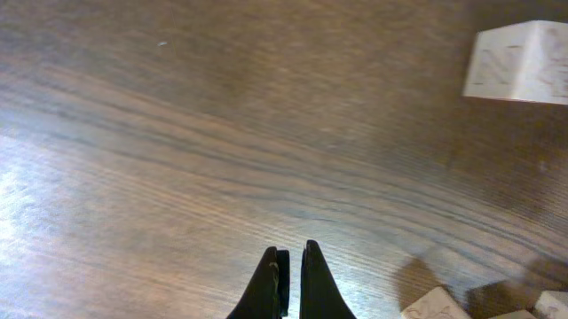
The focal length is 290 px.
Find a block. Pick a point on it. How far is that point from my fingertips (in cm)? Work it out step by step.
Where the fingertips would meet: pixel (281, 261), depth ~ 9.5 cm
Block: pixel (517, 72), depth ~ 11.6 cm
Ahead = object depth - fingertip depth = 11.6 - 9.5 = 2.1 cm
Right of the fingertips ~ 9.6 cm
Down from the fingertips ~ -7.0 cm
Total distance = sqrt(ahead**2 + right**2 + down**2) = sqrt(2.1**2 + 9.6**2 + (-7.0)**2) = 12.1 cm
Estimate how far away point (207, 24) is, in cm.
12.6
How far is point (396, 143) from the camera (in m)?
0.149
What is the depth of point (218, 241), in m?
0.153
